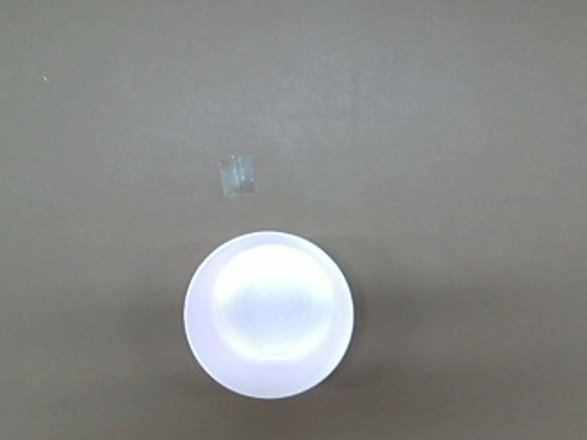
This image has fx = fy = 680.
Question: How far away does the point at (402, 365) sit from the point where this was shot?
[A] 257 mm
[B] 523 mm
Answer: [B]

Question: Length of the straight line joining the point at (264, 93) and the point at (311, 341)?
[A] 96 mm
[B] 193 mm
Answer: [B]

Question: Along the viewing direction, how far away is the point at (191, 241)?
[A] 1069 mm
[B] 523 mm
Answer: [B]

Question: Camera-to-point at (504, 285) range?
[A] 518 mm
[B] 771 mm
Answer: [A]

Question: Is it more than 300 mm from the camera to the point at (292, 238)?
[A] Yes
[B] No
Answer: [A]

